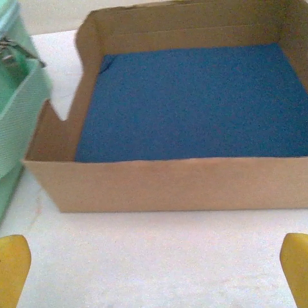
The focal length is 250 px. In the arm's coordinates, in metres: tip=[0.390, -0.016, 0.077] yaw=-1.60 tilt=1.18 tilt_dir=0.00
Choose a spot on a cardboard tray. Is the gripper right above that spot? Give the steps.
Cardboard tray: pixel (188, 183)
Where the gripper would land: (162, 291)
Offset right in the image ≈ 0.019 m
Offset up in the image ≈ 0.045 m
Image right, in the arm's axes = (cos(yaw), sin(yaw)) = (cos(-1.60), sin(-1.60)) = (-0.029, -1.000)
Image up, in the arm's axes = (-sin(yaw), cos(yaw)) = (1.000, -0.029)
Move = offset right * image right + offset up * image up = 0.019 * (-0.029, -1.000) + 0.045 * (1.000, -0.029) = (0.044, -0.020) m
Target = tip + move = (0.390, -0.016) + (0.044, -0.020) = (0.434, -0.036) m
Distance to move = sqrt(0.044^2 + (-0.020)^2) = 0.048 m
Lined up (within 0.02 m)? 0.048 >= 0.02, so no
